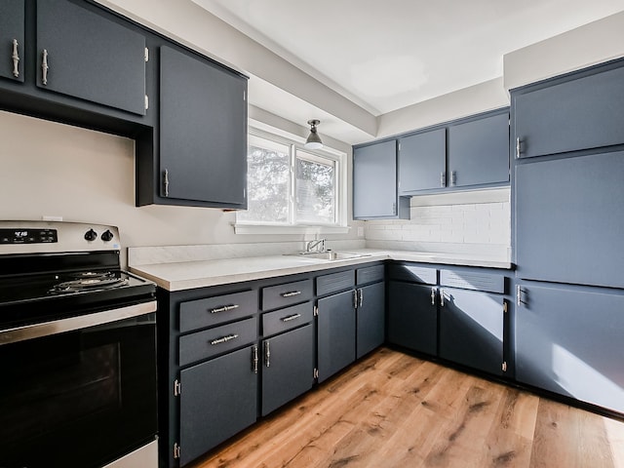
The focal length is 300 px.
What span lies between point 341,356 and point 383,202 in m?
1.72

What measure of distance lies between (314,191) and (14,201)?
234 cm

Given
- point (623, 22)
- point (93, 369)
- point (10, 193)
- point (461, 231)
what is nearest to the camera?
point (93, 369)

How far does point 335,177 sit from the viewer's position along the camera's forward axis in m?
3.55

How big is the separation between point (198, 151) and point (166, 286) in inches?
33.6

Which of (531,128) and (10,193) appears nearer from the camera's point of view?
(10,193)

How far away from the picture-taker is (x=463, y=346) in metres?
2.43

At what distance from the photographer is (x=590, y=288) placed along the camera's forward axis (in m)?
1.94

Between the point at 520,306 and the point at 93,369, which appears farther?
the point at 520,306

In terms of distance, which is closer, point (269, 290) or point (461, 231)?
point (269, 290)

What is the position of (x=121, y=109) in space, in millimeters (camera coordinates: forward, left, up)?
(1475, 929, 606)

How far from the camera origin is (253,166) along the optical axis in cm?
261

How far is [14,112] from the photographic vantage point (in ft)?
4.70

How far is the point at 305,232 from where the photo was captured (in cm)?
299

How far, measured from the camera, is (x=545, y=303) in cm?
209

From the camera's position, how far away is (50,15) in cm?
125

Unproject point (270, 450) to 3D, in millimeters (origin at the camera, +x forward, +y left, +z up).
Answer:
(1583, 217, -1135)

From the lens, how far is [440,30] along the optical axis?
6.59 ft

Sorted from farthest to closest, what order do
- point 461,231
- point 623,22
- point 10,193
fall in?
1. point 461,231
2. point 623,22
3. point 10,193

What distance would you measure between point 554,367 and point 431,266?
3.39 ft

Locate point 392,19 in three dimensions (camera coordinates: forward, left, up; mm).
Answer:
(1903, -506, 1352)

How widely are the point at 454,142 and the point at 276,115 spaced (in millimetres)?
1654

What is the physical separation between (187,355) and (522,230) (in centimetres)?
232
